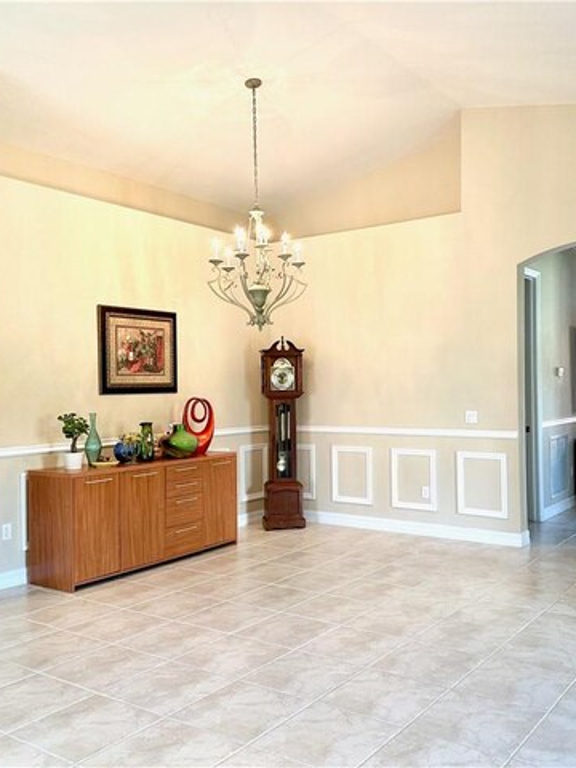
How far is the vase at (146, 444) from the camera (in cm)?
544.9
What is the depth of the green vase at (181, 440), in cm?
570.3
